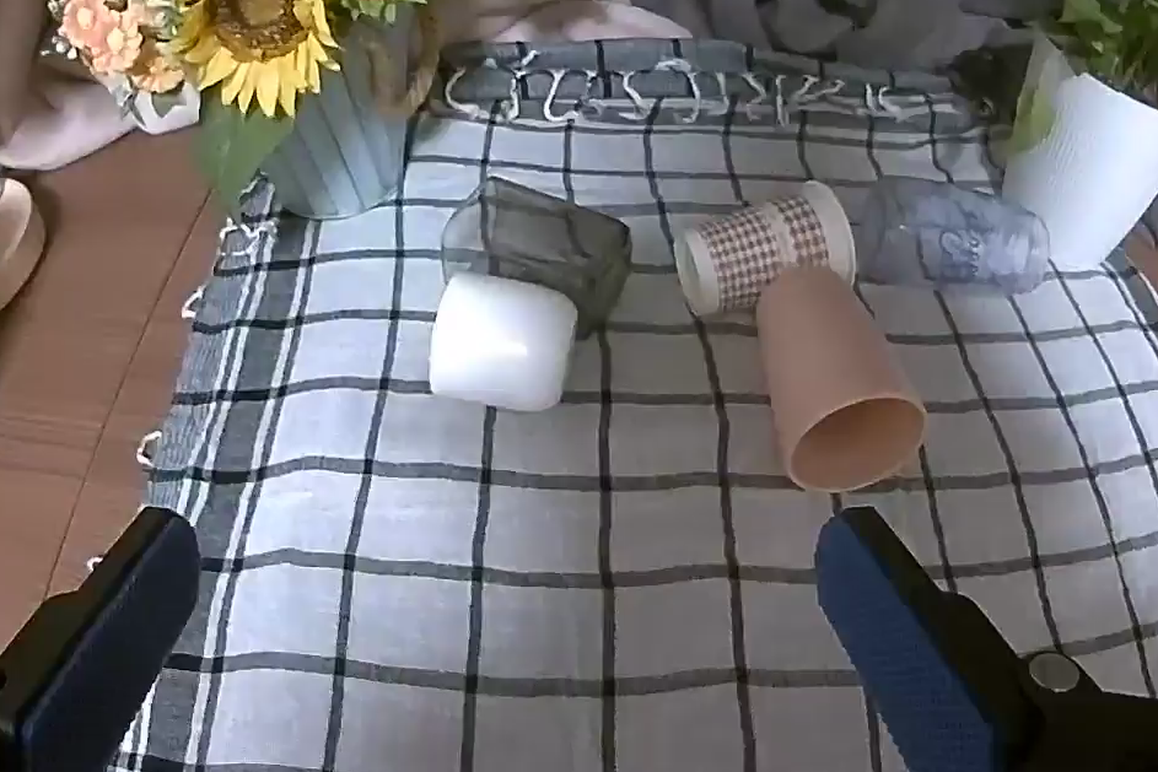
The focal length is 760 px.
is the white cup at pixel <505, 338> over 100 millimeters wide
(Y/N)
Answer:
N
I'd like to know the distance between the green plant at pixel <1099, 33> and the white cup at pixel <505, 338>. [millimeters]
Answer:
410
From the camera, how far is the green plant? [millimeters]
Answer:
337
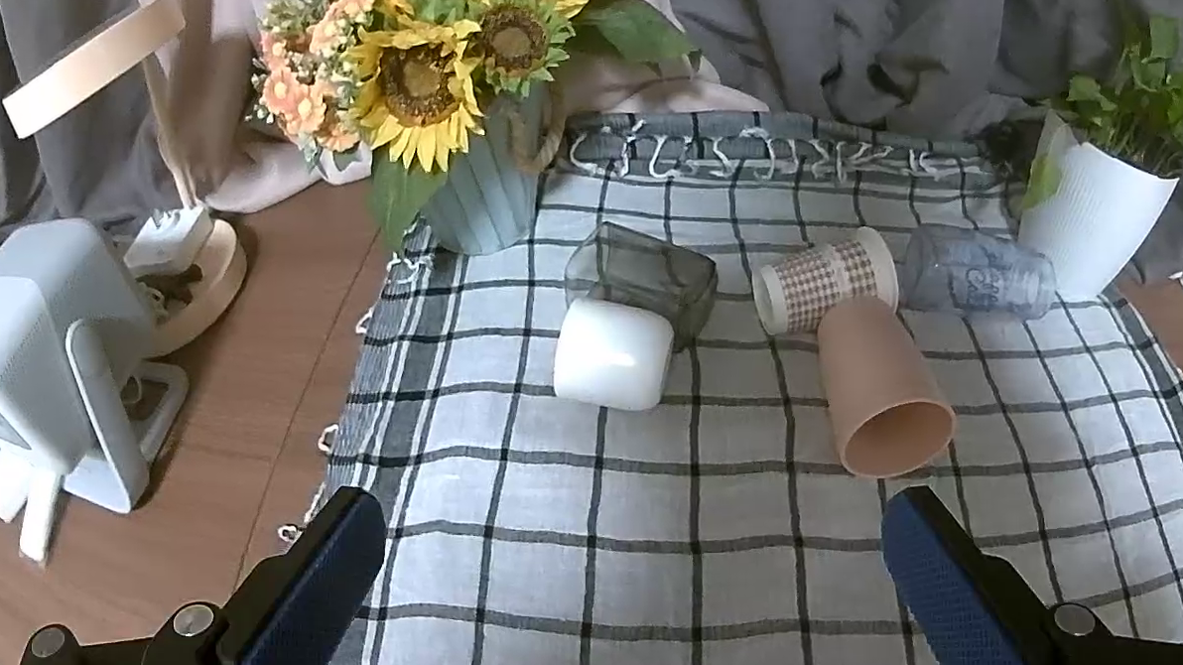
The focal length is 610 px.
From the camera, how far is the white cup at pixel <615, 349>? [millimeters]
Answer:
363
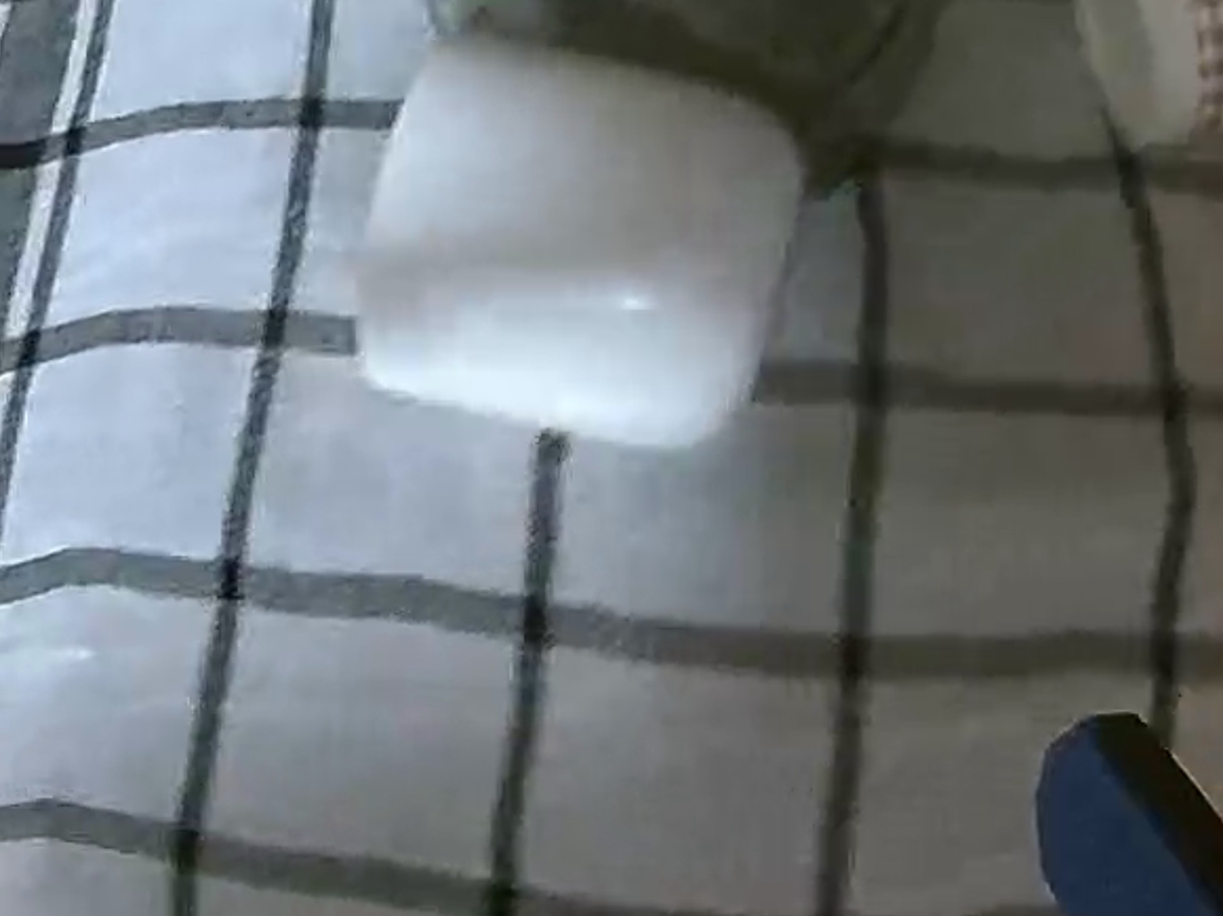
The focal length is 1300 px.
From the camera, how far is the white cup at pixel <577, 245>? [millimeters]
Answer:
199
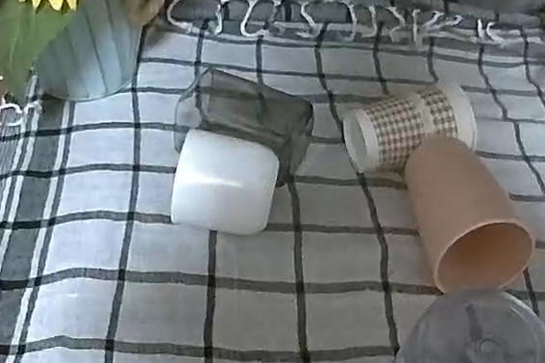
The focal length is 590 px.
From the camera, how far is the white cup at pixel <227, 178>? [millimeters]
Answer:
382
